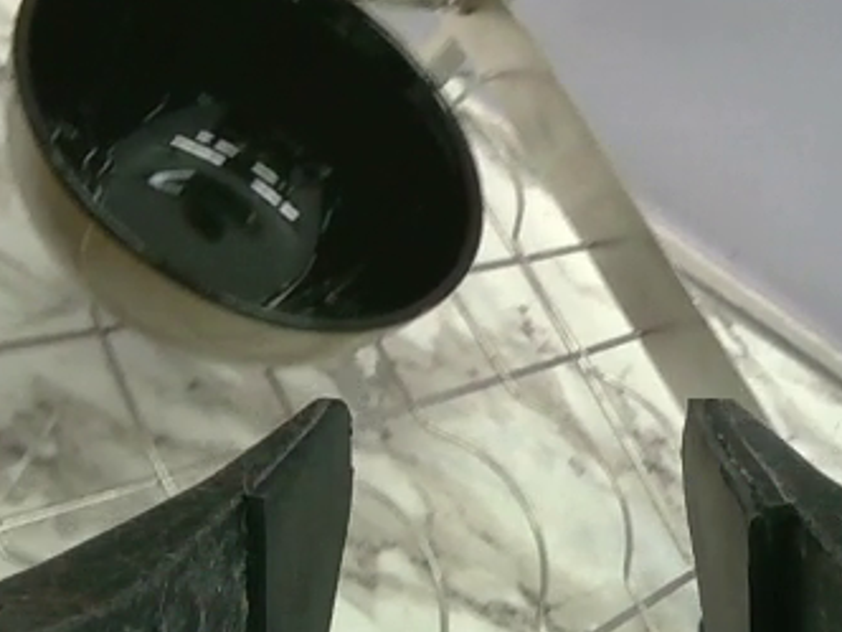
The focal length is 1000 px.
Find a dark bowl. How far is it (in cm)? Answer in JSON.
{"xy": [247, 171], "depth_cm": 26.5}
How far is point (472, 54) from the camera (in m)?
0.401
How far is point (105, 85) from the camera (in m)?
0.244
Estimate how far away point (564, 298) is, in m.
0.433
